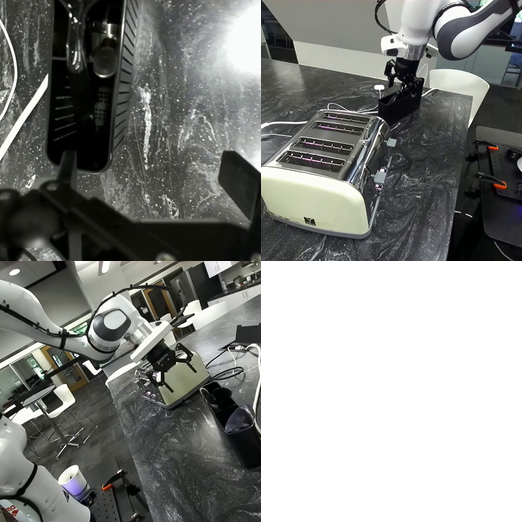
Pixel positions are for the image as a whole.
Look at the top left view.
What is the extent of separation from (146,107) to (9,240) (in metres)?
0.260

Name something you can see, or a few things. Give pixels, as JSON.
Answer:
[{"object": "white cable", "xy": [7, 140]}]

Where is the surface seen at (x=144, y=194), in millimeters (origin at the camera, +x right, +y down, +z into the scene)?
(17, 82, 346)

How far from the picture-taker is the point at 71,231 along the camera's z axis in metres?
0.094

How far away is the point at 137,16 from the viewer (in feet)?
1.043

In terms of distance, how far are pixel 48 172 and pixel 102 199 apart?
0.085 metres

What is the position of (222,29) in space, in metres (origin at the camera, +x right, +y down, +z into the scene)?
(0.099, -0.110, 0.306)

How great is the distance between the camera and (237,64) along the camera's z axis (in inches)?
12.13

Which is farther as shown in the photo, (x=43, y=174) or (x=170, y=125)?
(x=43, y=174)

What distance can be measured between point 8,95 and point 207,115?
0.868 ft

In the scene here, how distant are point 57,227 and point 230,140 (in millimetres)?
254

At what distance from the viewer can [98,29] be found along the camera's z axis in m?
0.237

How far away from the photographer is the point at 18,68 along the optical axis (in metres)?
0.353

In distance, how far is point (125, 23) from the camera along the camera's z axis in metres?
0.221

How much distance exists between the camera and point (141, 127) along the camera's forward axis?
1.098 ft

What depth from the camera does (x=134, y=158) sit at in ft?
1.120

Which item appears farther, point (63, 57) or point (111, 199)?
point (111, 199)

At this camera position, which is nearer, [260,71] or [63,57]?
[63,57]
